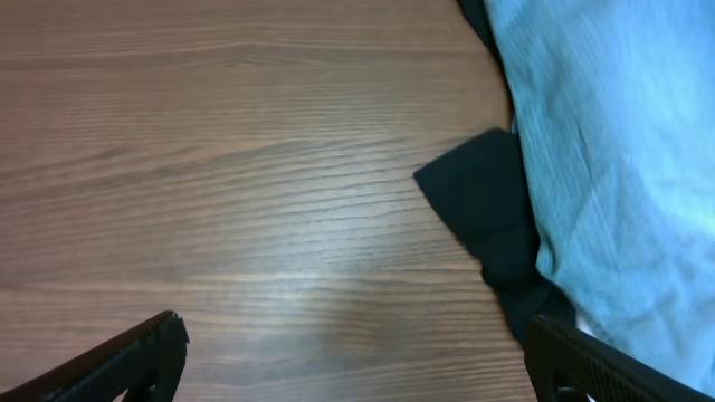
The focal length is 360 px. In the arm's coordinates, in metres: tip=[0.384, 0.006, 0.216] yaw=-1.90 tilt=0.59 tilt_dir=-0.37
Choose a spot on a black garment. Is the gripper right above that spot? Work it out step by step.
Black garment: pixel (486, 212)
Where the gripper would land: (347, 280)
Gap right in the picture ≈ 0.121 m
Gap up in the picture ≈ 0.059 m
Picture right, in the arm's axes = (cos(yaw), sin(yaw)) = (cos(-1.90), sin(-1.90)) = (-0.323, -0.946)
Picture up, in the arm's axes = (-sin(yaw), cos(yaw)) = (0.946, -0.323)
Move = gap right × picture right + gap up × picture up = 0.121 × (-0.323, -0.946) + 0.059 × (0.946, -0.323) = (0.017, -0.134) m
New position = tip + move = (0.384, 0.006) + (0.017, -0.134) = (0.401, -0.128) m
Distance to move = √(0.017² + (-0.134)²) = 0.135 m
Lined up (within 0.02 m)? 0.135 ≥ 0.02, so no
